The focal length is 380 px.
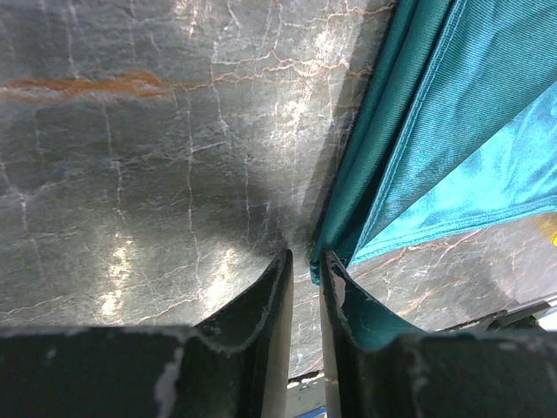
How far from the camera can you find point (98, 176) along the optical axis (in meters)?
0.096

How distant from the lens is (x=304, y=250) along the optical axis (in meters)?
0.156

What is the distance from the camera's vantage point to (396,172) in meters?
0.140

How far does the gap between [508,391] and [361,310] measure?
57 mm

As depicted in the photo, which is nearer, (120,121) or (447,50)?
(120,121)

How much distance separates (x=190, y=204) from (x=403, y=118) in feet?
0.241

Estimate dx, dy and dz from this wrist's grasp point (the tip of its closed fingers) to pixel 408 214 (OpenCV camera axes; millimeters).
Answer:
(50, -16, 21)

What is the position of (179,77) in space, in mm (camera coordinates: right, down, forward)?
(-23, -30, 89)

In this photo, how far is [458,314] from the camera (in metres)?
0.341

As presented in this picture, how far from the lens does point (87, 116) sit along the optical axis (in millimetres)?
86

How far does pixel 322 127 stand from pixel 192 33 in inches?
1.93

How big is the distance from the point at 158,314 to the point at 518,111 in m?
0.169

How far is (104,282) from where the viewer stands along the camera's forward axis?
11.8cm

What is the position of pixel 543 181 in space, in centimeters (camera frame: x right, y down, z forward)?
(17.0, -1.8, 22.6)

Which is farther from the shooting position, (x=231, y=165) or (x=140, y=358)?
(x=231, y=165)

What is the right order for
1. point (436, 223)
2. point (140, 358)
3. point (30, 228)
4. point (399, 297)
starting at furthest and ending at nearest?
point (399, 297) > point (436, 223) > point (30, 228) > point (140, 358)

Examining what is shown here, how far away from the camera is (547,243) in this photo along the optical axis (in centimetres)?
33.8

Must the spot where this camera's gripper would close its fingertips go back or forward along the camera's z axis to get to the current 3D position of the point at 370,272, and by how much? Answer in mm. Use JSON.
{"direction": "forward", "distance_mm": 48}

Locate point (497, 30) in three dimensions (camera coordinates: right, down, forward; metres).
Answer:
(0.073, -0.060, 0.120)

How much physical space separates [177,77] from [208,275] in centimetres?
7.4

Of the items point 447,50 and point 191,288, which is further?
point 191,288

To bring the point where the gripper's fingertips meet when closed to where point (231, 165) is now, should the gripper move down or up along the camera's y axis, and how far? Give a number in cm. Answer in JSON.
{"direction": "up", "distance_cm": 3.2}

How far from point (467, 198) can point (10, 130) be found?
19.1 cm

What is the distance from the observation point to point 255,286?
0.105 meters

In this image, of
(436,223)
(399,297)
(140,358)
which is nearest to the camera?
(140,358)

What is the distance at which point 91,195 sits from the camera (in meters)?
0.098

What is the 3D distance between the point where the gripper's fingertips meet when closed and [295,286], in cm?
2.8
